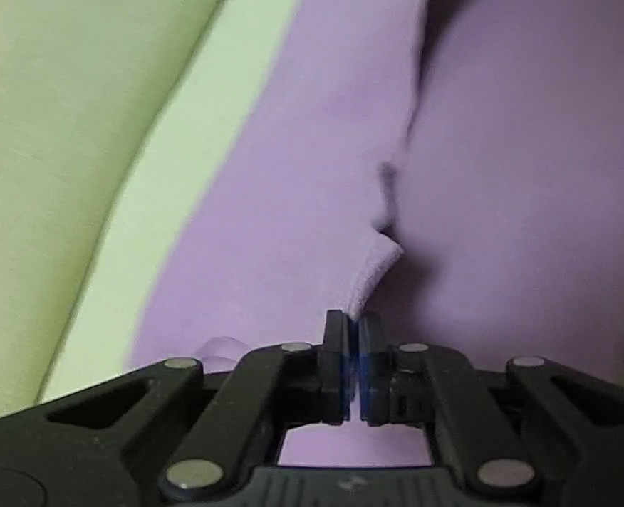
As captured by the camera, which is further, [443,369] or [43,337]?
[43,337]

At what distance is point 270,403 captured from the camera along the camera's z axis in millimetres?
87

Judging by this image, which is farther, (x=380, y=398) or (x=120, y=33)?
(x=120, y=33)

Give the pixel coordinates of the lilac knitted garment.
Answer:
[541,95]

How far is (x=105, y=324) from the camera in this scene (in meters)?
0.479

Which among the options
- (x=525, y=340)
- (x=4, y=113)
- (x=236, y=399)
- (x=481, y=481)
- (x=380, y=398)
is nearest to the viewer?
(x=481, y=481)

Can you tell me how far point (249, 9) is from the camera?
0.533 meters

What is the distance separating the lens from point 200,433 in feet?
0.242

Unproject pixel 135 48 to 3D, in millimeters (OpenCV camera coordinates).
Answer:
(-211, -236, 571)

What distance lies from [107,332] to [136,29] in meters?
0.351

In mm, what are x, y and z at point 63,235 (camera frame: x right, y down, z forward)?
(-284, -15, 564)

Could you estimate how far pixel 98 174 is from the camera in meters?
0.577

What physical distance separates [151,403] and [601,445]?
2.64 inches

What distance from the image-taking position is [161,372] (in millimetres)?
92

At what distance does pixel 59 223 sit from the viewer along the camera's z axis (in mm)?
559

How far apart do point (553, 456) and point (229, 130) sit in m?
0.393

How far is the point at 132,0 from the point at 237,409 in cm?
60.8

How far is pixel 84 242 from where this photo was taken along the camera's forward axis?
583mm

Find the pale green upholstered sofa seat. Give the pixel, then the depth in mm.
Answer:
[248,38], 488 mm
